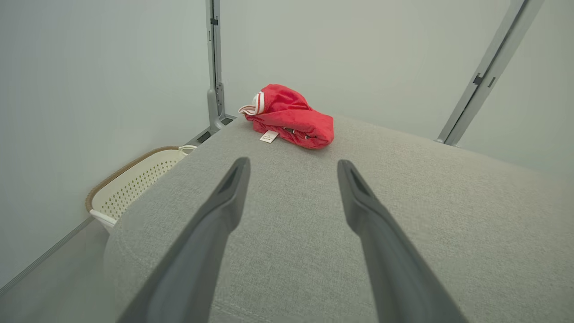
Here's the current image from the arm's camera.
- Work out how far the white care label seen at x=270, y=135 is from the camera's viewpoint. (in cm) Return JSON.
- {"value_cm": 42.8}
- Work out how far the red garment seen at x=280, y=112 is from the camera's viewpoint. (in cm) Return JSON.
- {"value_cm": 40.4}
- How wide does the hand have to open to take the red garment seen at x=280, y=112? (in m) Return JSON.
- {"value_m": 0.094}
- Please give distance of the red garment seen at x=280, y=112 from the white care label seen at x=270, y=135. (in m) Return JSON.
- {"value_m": 0.050}
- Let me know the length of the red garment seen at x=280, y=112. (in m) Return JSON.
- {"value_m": 0.162}
